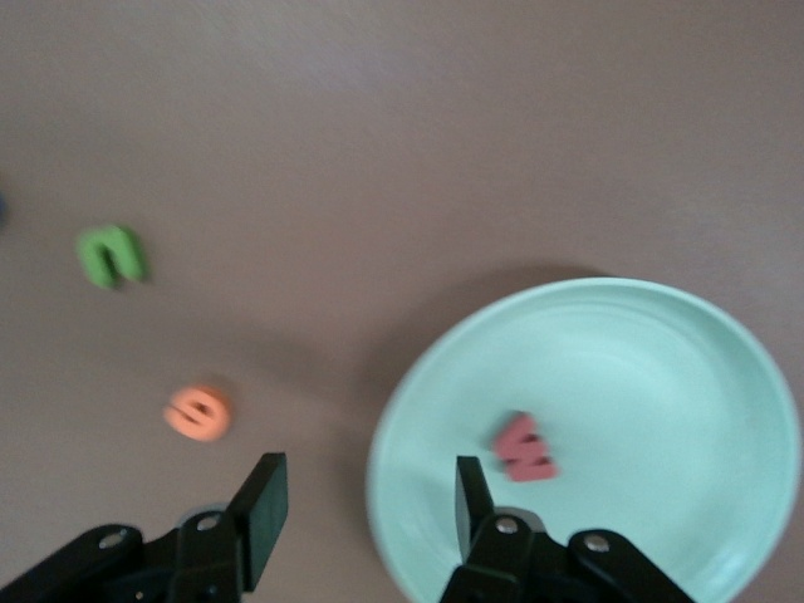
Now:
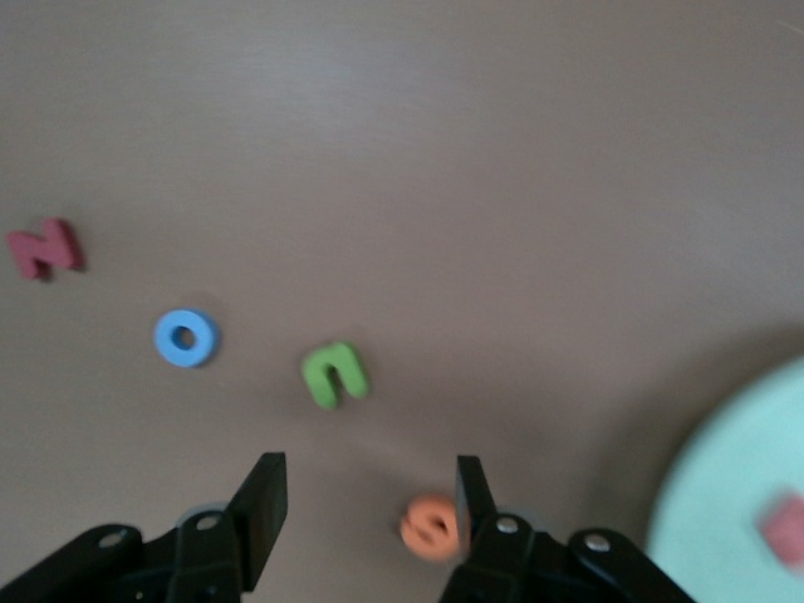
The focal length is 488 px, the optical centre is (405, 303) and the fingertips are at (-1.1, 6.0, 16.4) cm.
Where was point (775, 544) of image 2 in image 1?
[506, 458]
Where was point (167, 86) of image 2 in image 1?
out of view
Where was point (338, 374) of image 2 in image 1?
[113, 257]
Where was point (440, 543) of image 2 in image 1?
[204, 425]
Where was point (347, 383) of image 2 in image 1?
[122, 266]
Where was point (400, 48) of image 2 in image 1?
out of view
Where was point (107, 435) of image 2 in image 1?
out of view
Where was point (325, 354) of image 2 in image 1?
[101, 235]
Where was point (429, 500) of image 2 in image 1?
[191, 388]
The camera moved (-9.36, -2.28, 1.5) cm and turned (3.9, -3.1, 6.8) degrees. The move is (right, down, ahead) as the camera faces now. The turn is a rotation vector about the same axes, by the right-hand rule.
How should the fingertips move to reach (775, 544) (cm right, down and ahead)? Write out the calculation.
Same point in image 1: (506, 458)
Lens distortion: small
Without the rotation = (506, 458) rotated by (-3.9, 3.1, -6.8) degrees = (557, 483)
Disparity in x = 557 - 775 = -218 px
Pixels from centre = 557 - 405 = 152 px
Depth = (focal length * move right - pixels from centre * move ahead) / disparity = (488 * (-9.36) - 152 * 1.5) / (-218) = (-4567.68 - 228) / (-218) = -4795.68 / (-218) = 22.0 cm
Right of the camera ~ 16.9 cm
Down from the camera ~ 11.0 cm
Offset = (right, down, depth) - fingertips = (16.9, 11.0, 22.0) - (-1.1, 6.0, 16.4) = (18.0, 5.0, 5.6) cm
Between the fingers? no
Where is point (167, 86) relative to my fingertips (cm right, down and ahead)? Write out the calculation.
Same point in image 1: out of view, so can't triangulate
Estimated depth ~ 20.5 cm
Right of the camera ~ -10.1 cm
Down from the camera ~ -9.3 cm
Offset = (right, down, depth) - fingertips = (-10.1, -9.3, 20.5) - (-1.1, 6.0, 16.4) = (-9.0, -15.3, 4.1) cm
Between the fingers? no
